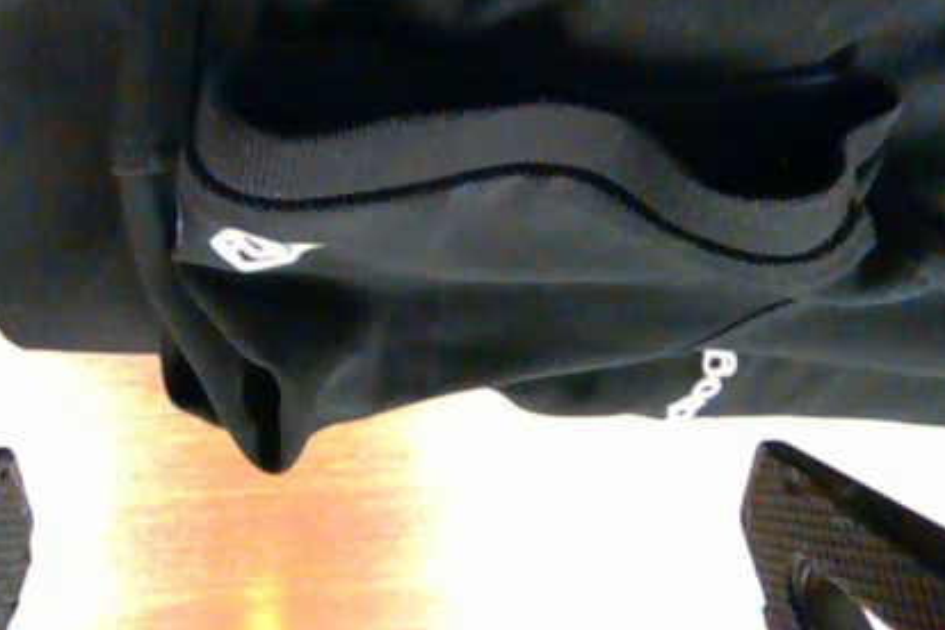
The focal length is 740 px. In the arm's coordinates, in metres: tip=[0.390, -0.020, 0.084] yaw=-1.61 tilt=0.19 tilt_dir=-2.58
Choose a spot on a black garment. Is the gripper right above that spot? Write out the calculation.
Black garment: pixel (647, 81)
Where the gripper would land: (358, 240)
Error right in the image ≈ 0.064 m
Error up in the image ≈ 0.017 m
Image right, in the arm's axes = (cos(yaw), sin(yaw)) = (cos(-1.61), sin(-1.61)) = (-0.039, -0.999)
Image up, in the arm's axes = (-sin(yaw), cos(yaw)) = (0.999, -0.039)
Move = error right × image right + error up × image up = 0.064 × (-0.039, -0.999) + 0.017 × (0.999, -0.039) = (0.014, -0.065) m
New position = tip + move = (0.390, -0.020) + (0.014, -0.065) = (0.404, -0.085) m
Distance to move = √(0.014² + (-0.065)²) = 0.066 m
Lined up (within 0.02 m)? 0.066 ≥ 0.02, so no
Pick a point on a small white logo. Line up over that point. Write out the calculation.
Small white logo: pixel (256, 254)
Where the gripper would land: (358, 240)
Error right in the image ≈ -0.020 m
Error up in the image ≈ -0.009 m
Image right, in the arm's axes = (cos(yaw), sin(yaw)) = (cos(-1.61), sin(-1.61)) = (-0.039, -0.999)
Image up, in the arm's axes = (-sin(yaw), cos(yaw)) = (0.999, -0.039)
Move = error right × image right + error up × image up = -0.020 × (-0.039, -0.999) + (-0.009) × (0.999, -0.039) = (-0.008, 0.020) m
New position = tip + move = (0.390, -0.020) + (-0.008, 0.020) = (0.382, 0.000) m
Distance to move = √((-0.008)² + 0.020²) = 0.022 m
Lined up before moving (within 0.02 m)? 0.022 ≥ 0.02, so no
